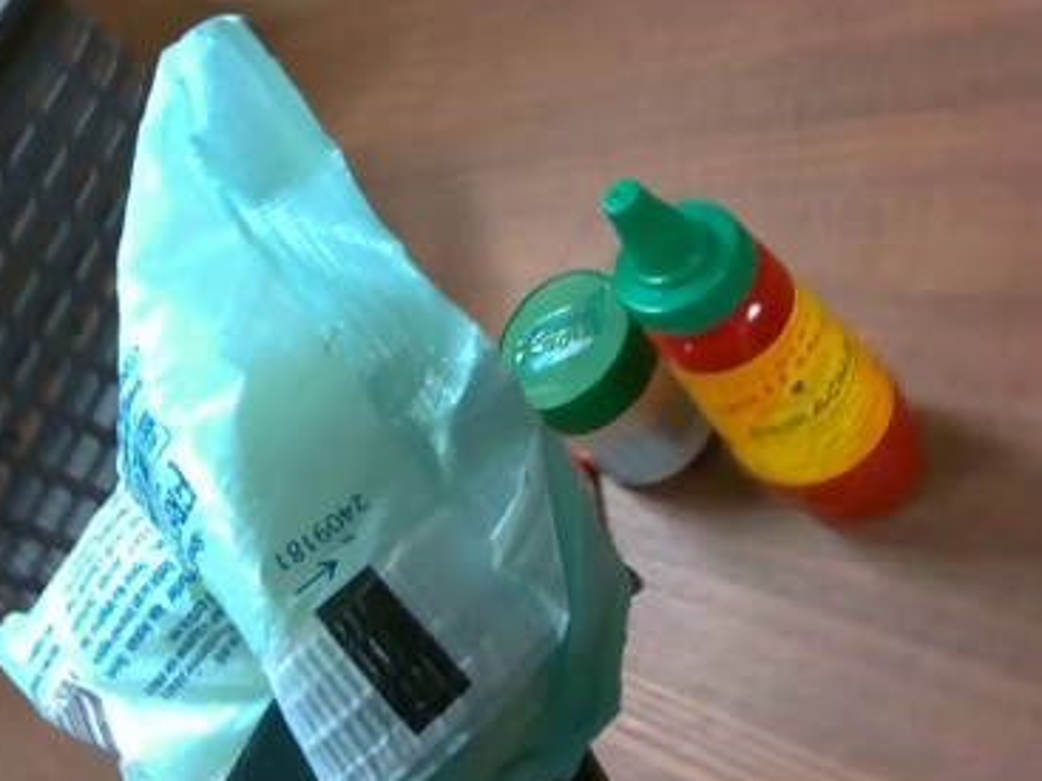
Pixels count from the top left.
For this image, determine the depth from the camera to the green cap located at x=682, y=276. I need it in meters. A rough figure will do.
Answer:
Approximately 0.26 meters.
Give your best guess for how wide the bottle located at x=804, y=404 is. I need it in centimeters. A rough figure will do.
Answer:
Approximately 5 centimeters.
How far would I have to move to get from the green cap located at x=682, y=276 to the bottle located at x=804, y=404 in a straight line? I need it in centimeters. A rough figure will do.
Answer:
Approximately 7 centimeters.
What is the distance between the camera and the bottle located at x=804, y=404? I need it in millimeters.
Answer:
Approximately 291 millimeters.
